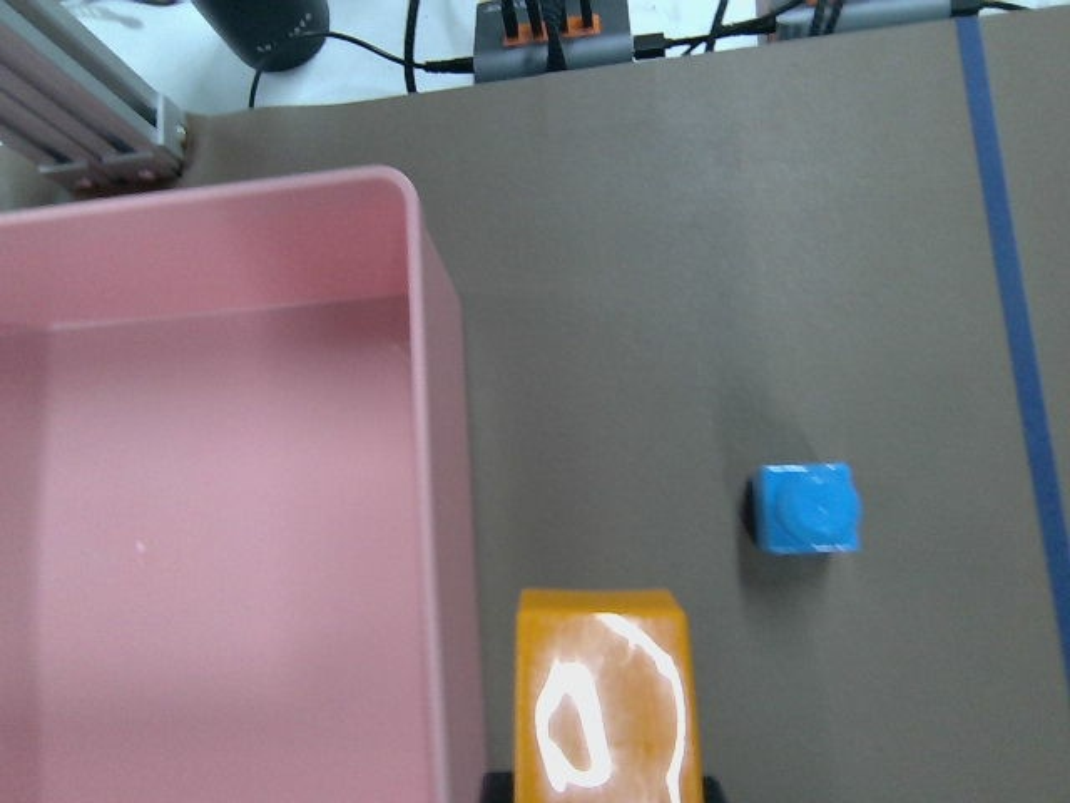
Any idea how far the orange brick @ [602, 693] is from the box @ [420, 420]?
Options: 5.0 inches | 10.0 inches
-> 5.0 inches
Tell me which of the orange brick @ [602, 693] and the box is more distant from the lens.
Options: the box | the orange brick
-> the box
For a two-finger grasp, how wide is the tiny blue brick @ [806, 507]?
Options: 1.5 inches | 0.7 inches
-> 1.5 inches
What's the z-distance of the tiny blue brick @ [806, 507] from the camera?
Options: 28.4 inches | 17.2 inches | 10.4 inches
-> 10.4 inches
